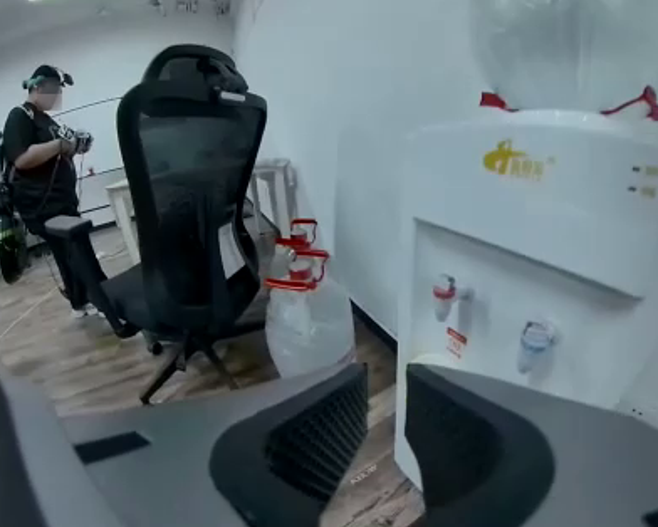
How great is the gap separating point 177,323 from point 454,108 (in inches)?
33.08

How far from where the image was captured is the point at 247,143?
2.373 ft

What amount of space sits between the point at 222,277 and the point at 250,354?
1.101ft

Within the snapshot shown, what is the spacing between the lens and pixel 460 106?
37.7 centimetres

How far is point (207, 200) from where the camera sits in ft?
2.118

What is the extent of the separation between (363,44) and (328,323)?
2.509 feet

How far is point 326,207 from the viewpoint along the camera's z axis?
101.8cm

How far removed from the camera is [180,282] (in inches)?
25.47

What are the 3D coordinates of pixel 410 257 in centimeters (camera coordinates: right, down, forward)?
(9.2, -0.6, 28.0)

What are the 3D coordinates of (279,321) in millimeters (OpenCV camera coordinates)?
(-116, 134, 602)

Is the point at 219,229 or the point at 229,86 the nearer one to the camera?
the point at 229,86

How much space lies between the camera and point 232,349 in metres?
0.924

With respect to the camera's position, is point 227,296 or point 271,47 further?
point 271,47

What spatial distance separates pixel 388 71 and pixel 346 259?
0.678m

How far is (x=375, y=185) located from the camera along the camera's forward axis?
70.4 cm

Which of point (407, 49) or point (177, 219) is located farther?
point (177, 219)

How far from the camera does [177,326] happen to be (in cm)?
67.8

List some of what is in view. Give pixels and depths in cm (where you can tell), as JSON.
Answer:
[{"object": "person", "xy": [41, 160]}, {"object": "blue tap", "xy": [534, 338]}, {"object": "red tap", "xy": [445, 291], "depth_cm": 23.7}]
